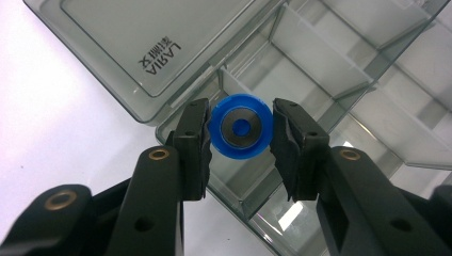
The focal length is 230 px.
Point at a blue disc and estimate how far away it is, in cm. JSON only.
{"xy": [240, 126], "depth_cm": 9.7}
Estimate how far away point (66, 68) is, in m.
0.163
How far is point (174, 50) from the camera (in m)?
0.145
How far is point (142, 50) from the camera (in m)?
0.149
